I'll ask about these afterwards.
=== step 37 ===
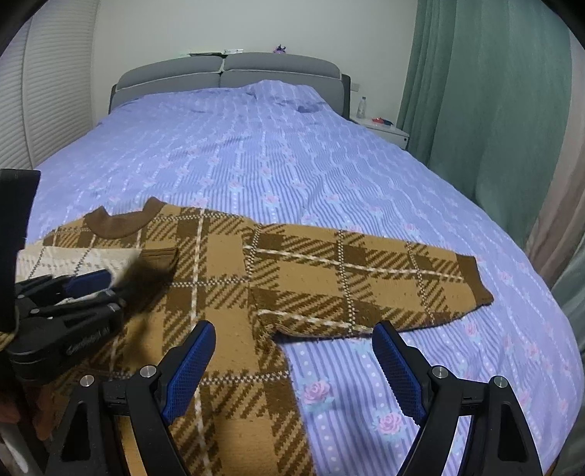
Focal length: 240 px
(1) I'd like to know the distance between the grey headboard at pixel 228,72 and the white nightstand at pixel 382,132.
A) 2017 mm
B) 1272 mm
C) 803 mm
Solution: B) 1272 mm
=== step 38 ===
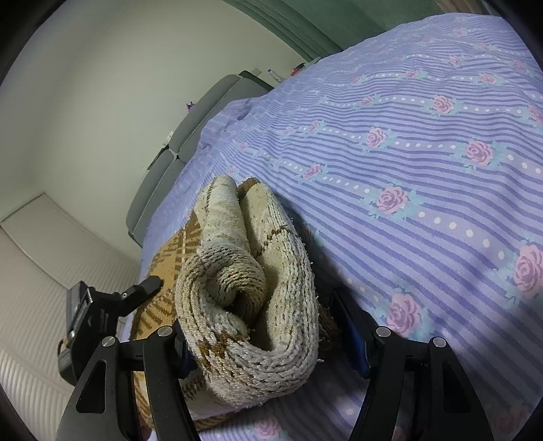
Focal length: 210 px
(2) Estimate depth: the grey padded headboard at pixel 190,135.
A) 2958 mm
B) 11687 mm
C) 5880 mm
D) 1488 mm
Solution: D) 1488 mm
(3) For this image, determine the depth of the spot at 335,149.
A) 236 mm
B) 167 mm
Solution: B) 167 mm
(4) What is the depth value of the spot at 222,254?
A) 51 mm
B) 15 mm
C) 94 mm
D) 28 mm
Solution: C) 94 mm
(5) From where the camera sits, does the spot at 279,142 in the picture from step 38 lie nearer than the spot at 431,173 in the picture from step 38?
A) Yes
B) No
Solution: B) No
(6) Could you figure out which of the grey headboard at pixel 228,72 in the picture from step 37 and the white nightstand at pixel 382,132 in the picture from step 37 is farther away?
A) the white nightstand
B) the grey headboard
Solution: A) the white nightstand
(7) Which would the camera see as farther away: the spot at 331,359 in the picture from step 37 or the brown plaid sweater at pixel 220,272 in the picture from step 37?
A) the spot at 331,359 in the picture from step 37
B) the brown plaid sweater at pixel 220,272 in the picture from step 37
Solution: B) the brown plaid sweater at pixel 220,272 in the picture from step 37
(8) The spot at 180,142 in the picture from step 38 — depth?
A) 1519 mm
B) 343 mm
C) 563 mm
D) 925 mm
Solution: A) 1519 mm
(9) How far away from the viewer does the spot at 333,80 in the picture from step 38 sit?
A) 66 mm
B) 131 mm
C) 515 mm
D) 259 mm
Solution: D) 259 mm
